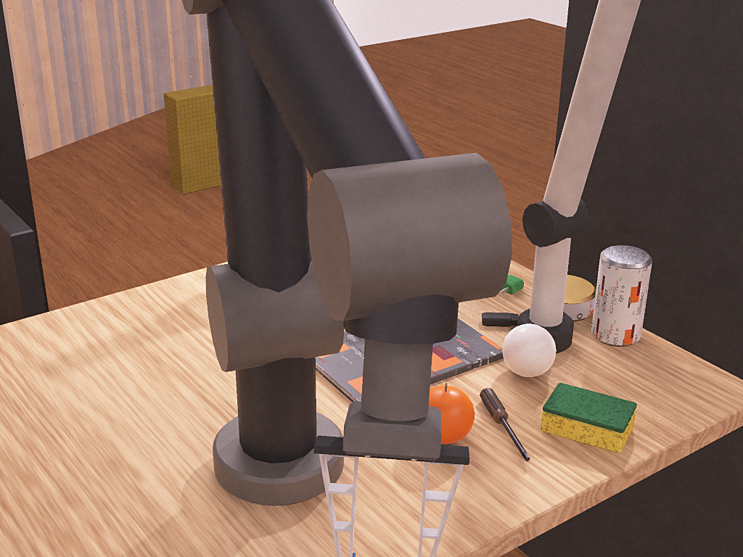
The distance from the plug located at 499,319 to the sponge located at 588,417 is 1 ft.
When the sponge located at 588,417 and the plug located at 499,319 are compared by distance to the camera, the closer is the sponge.
From the lens, the can located at 621,295 is about 4 ft away.
The camera sees the screwdriver located at 501,416 at a depth of 4 ft.
Of point 538,345 and point 477,514, nearest the camera position is point 477,514.
The scene depth at point 638,391 is 4 ft.
The estimated depth of point 278,471 from the camera is 3 ft.
The depth of point 655,413 is 4 ft.
